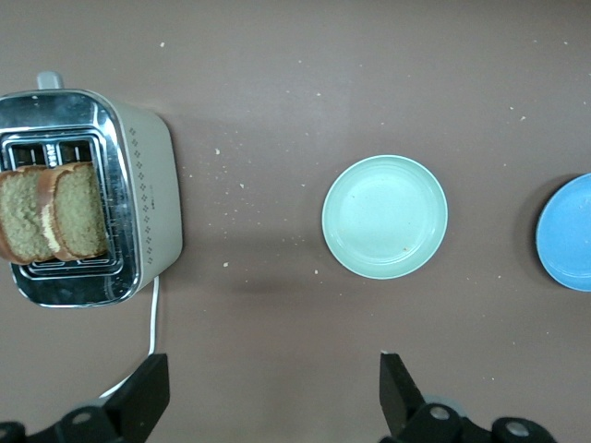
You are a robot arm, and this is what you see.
Please tell me the depth of pixel (346, 394) as seen from the camera.

64.1 cm

Along the viewing direction, how far away is pixel (283, 255)?

59.7 cm

What's the camera's distance to pixel (362, 214)?

58.0 cm

Give the depth of pixel (404, 120) relative to the camera.

56.0 cm

How far are pixel (283, 255) and pixel (558, 399) from each other?

56.5 cm

What distance is pixel (558, 399) from the camera at?

64.4 cm

